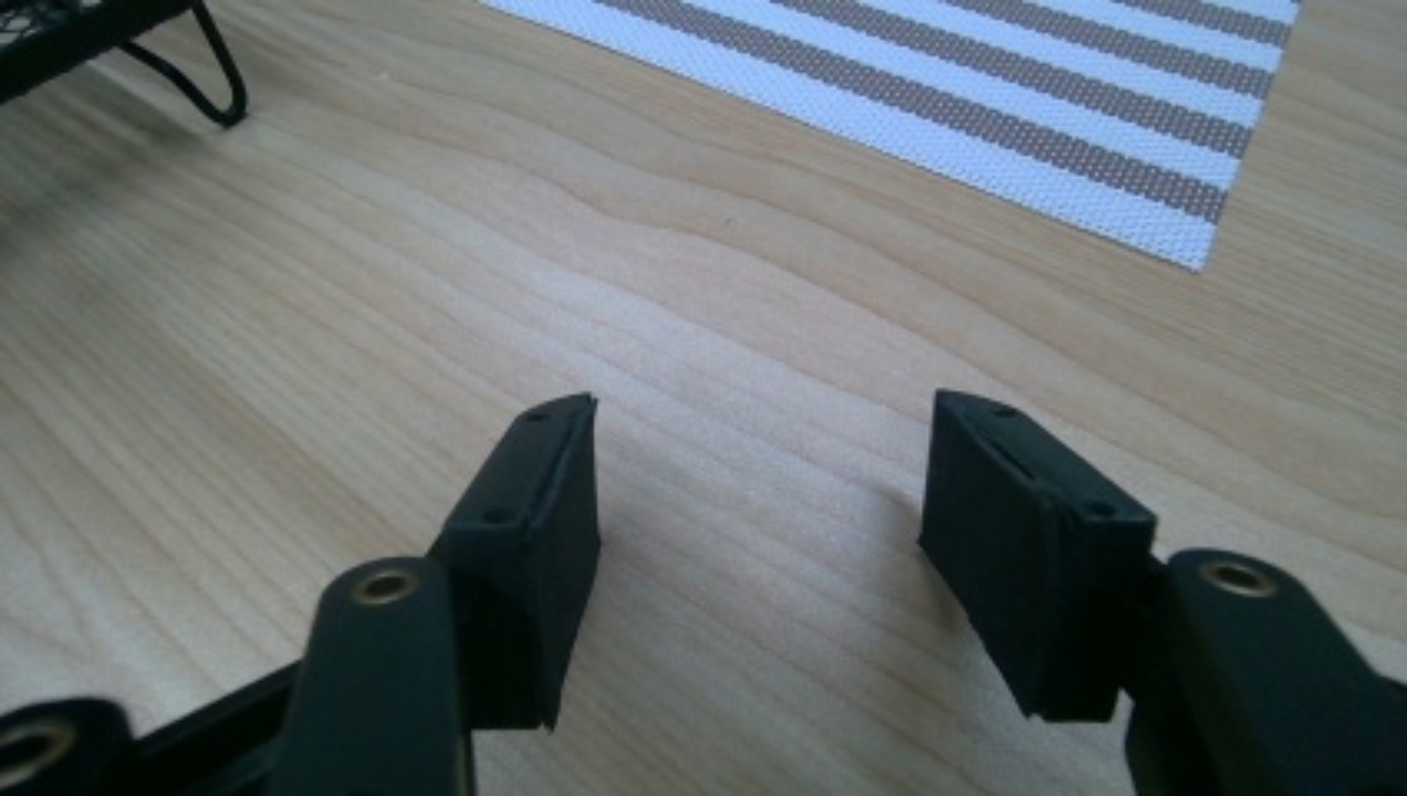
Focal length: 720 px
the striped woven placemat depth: 15.7 centimetres
